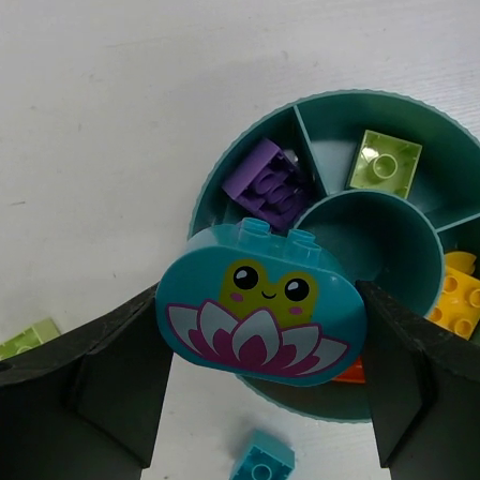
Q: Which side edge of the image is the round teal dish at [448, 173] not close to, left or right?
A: left
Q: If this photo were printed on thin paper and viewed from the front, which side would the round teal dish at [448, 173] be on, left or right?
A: right
